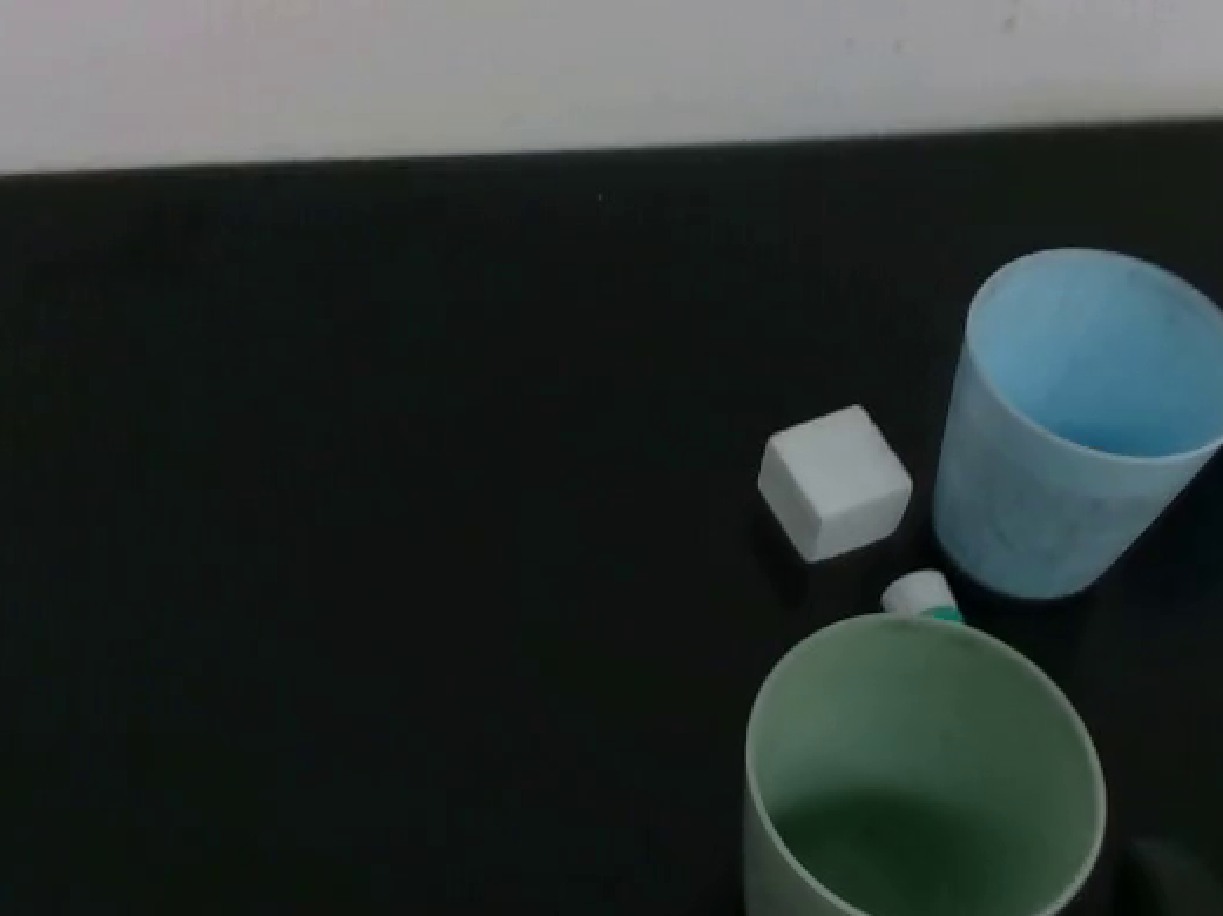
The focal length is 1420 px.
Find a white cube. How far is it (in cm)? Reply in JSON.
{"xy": [836, 487], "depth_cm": 44.0}
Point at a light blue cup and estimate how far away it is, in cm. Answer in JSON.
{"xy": [1102, 381], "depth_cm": 43.1}
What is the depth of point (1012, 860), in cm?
34.5
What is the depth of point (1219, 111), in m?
0.632
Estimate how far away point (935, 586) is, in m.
0.433
